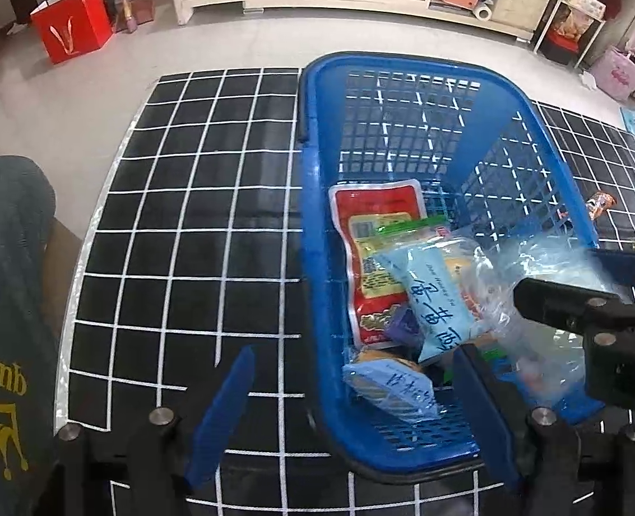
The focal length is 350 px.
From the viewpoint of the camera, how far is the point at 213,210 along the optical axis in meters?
0.30

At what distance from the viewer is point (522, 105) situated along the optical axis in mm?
203

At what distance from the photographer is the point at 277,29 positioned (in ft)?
3.68

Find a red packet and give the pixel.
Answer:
(360, 272)

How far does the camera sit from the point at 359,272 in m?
0.26

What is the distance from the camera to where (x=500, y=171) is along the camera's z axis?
9.45 inches

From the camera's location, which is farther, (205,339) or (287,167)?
(287,167)

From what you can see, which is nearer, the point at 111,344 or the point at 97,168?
the point at 111,344

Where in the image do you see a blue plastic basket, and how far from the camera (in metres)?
(318, 227), 0.152 metres

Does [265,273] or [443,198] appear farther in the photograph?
[443,198]

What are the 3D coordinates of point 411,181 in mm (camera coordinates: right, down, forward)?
(80, -66, 280)

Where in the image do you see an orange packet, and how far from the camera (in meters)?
(599, 204), 0.287 meters

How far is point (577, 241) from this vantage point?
6.35 inches

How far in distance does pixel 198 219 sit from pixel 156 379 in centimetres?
14.0

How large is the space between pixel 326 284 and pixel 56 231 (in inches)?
23.82

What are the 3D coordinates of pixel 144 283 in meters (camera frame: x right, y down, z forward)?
(-0.148, 0.021, 0.266)

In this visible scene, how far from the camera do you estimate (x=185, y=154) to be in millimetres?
324

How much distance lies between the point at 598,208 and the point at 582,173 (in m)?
0.08

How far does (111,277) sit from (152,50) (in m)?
1.30

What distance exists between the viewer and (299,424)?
224 millimetres
